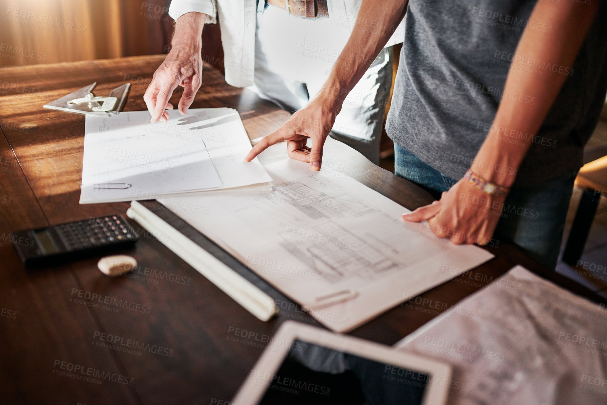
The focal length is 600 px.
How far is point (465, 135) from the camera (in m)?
0.92
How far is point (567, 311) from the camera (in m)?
0.69
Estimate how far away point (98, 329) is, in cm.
64.1
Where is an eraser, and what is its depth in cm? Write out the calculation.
Pixel: (116, 264)
Edges: (97, 267), (136, 263)
Size in the image = sqrt((136 - 97)**2 + (267 - 263)**2) = 39 px
Real size ~ 4.6 cm
Distance from the camera = focal length * real size / size in the image = 600 * 4.6 / 39 = 70.8 cm
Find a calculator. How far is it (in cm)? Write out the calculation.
Pixel: (72, 239)
Edges: (15, 248), (134, 229)
Size in the image = sqrt((134 - 15)**2 + (248 - 229)**2) = 121 px
Real size ~ 14.6 cm
Distance from the camera = focal length * real size / size in the image = 600 * 14.6 / 121 = 72.4 cm
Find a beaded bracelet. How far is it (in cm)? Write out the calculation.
Pixel: (485, 184)
Edges: (465, 174), (506, 194)
Size in the image = sqrt((506 - 465)**2 + (194 - 174)**2) = 46 px
Real size ~ 6.1 cm
Distance from the camera = focal length * real size / size in the image = 600 * 6.1 / 46 = 79.6 cm
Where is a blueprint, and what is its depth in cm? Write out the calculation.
Pixel: (326, 242)
Edges: (159, 200), (484, 261)
Size in the image = sqrt((484 - 159)**2 + (261 - 200)**2) = 331 px
Real size ~ 42.7 cm
Distance from the camera = focal length * real size / size in the image = 600 * 42.7 / 331 = 77.4 cm
